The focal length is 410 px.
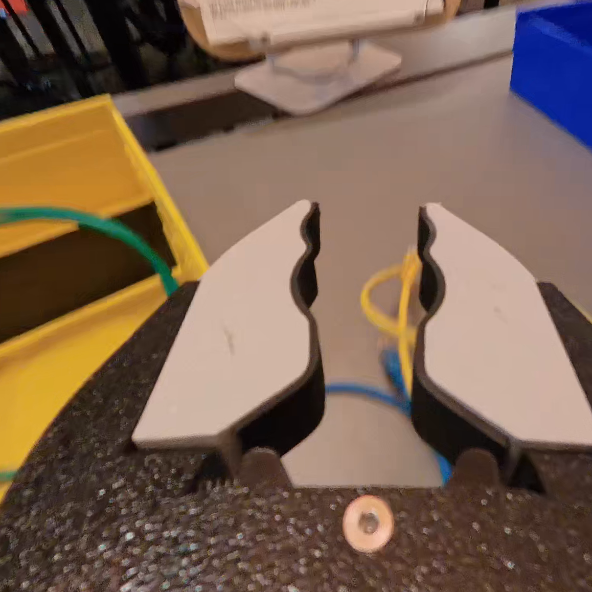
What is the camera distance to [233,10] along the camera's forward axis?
425 mm

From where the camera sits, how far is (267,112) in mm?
538

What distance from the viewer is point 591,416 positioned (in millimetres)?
61

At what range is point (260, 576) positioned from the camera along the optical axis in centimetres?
5.1

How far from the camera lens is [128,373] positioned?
0.081 metres

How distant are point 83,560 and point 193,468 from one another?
0.047 ft

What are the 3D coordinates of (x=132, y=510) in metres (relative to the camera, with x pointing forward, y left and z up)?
(0.063, 0.020, -0.027)

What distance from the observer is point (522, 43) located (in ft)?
1.422

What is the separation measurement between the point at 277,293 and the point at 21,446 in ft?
0.957

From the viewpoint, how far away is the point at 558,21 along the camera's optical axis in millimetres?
439

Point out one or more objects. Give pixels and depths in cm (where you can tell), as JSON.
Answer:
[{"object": "blue cord", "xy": [369, 393]}, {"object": "green cord", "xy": [40, 218]}, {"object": "grey table", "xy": [411, 154], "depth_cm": 44.3}, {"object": "yellow bin", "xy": [13, 175], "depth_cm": 39.9}]

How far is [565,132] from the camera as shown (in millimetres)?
426

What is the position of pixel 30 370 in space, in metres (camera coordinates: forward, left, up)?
(0.349, 0.184, -0.048)
